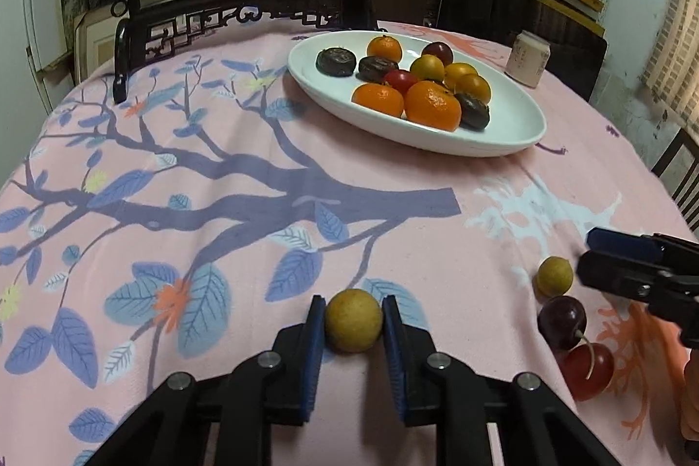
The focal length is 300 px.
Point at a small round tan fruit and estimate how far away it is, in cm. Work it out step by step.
Pixel: (353, 313)
Edge pixels: (353, 288), (353, 352)
Apparent span = 352 − 288 = 64 px
Real span ≈ 2.6 cm
Depth = focal length × real span / apparent span = 300 × 2.6 / 64 = 12.2 cm
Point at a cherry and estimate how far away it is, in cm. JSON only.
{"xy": [561, 321], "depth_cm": 11.9}
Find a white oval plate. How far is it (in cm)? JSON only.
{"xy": [518, 124], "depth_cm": 25.8}
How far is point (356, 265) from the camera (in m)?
0.150
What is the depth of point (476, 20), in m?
1.824
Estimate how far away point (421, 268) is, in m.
0.154
